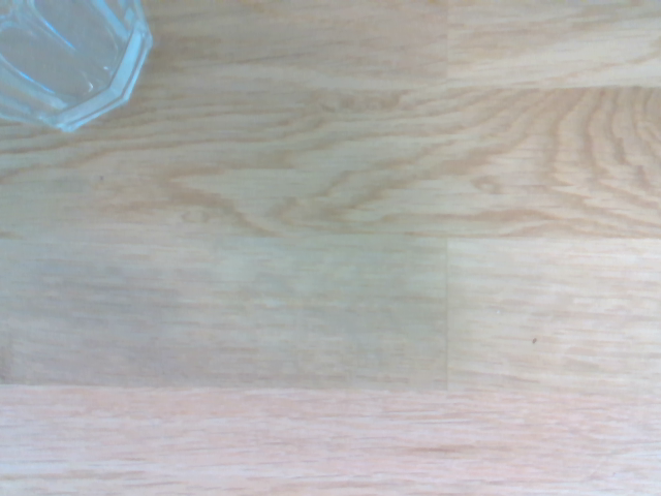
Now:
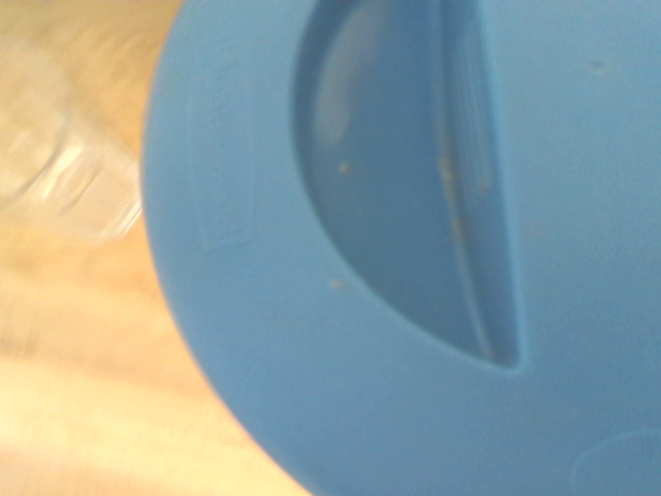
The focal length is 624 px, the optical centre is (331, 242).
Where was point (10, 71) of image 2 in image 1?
out of view
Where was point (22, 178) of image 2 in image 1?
out of view
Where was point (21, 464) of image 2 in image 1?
out of view
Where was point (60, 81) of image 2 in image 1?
out of view
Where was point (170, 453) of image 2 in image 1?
[313, 479]
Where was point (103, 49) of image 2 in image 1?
out of view
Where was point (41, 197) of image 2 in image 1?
out of view
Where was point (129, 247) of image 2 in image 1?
[152, 112]
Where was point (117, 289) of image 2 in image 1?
[146, 195]
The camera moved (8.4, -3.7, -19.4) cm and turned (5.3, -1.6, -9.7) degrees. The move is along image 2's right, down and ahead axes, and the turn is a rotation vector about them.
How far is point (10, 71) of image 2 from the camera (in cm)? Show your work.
Same point in image 1: out of view, so can't triangulate
Depth by eye: about 42.9 cm
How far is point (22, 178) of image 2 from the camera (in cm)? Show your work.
Same point in image 1: out of view, so can't triangulate
Depth by eye: about 40.9 cm
